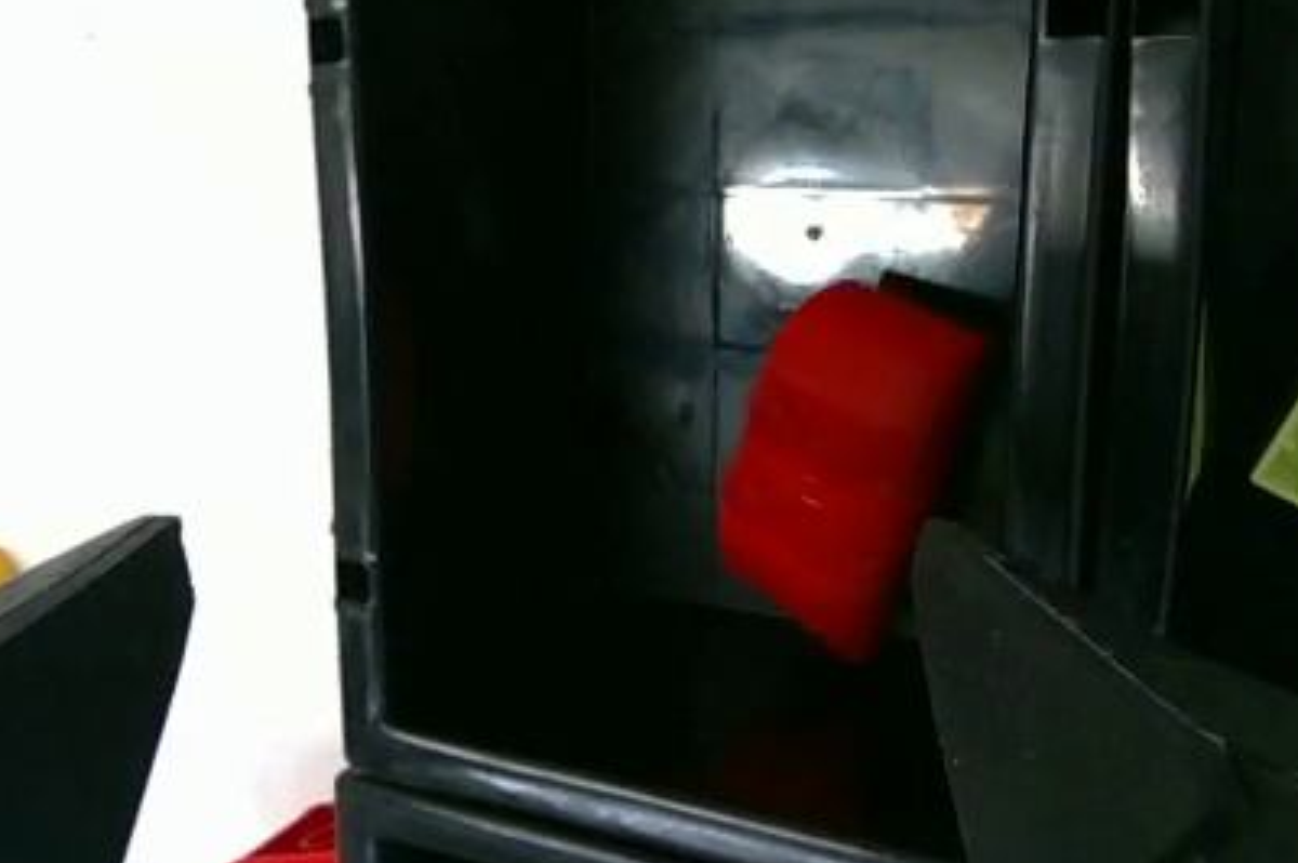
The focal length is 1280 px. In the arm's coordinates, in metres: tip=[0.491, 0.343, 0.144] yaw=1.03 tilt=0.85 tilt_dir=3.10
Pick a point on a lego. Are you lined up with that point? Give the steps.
Lego: at (868, 381)
Spot straight below the gripper: (806, 429)
Offset right in the picture ≈ 0.011 m
Offset up in the picture ≈ 0.009 m
Picture right, in the arm's axes = (cos(yaw), sin(yaw)) = (cos(1.03), sin(1.03)) = (0.515, 0.857)
Picture up, in the arm's axes = (-sin(yaw), cos(yaw)) = (-0.857, 0.515)
Move = offset right * picture right + offset up * picture up = 0.011 * (0.515, 0.857) + 0.009 * (-0.857, 0.515) = (-0.002, 0.014) m
Target = tip + move = (0.491, 0.343) + (-0.002, 0.014) = (0.489, 0.357) m
Length of the move = sqrt((-0.002)^2 + 0.014^2) = 0.014 m
Lined up (within 0.02 m)? 0.014 < 0.02, so yes
